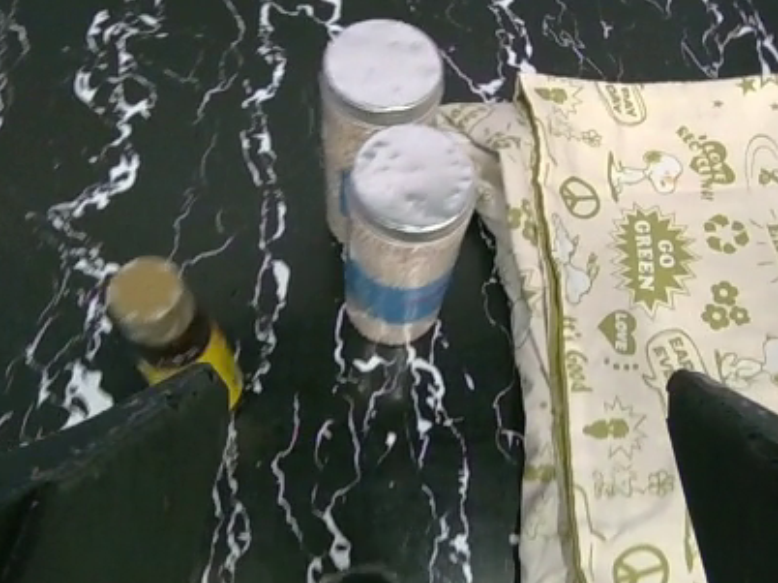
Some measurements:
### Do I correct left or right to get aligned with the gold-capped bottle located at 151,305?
Left.

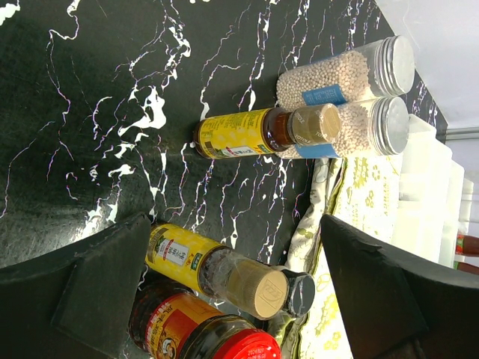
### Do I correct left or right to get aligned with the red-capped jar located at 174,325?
Left.

